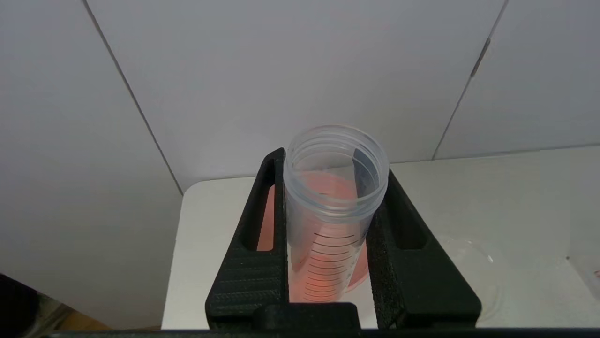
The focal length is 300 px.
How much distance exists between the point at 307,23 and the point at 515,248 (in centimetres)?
37.7

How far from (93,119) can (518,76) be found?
525 mm

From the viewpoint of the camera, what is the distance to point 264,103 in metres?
0.37

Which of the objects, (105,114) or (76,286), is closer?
(105,114)

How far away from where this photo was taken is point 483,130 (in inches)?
17.50

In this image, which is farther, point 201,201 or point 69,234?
point 69,234

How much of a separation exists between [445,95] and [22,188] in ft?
1.97

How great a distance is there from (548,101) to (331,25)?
0.33m

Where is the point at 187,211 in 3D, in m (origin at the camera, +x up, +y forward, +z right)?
(-0.064, 0.434, -0.157)

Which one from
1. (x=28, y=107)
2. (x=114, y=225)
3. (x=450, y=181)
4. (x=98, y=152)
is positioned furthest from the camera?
(x=114, y=225)

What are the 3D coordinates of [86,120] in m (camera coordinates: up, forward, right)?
(0.055, 0.358, -0.251)

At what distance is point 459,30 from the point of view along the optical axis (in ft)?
1.05

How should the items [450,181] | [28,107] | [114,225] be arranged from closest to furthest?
1. [28,107]
2. [450,181]
3. [114,225]

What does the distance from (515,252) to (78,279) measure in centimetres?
84.2

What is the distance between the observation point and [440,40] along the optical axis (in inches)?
12.93

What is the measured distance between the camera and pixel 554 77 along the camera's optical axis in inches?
15.05

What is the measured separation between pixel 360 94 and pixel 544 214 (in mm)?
311

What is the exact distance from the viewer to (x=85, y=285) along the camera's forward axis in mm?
711

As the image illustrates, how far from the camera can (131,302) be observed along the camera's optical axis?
830 millimetres

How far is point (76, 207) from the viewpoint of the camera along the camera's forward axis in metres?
0.48

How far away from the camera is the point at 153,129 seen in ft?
1.25

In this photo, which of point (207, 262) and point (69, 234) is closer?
point (207, 262)

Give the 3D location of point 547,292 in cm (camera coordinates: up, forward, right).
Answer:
(-14.7, 35.1, 29.3)
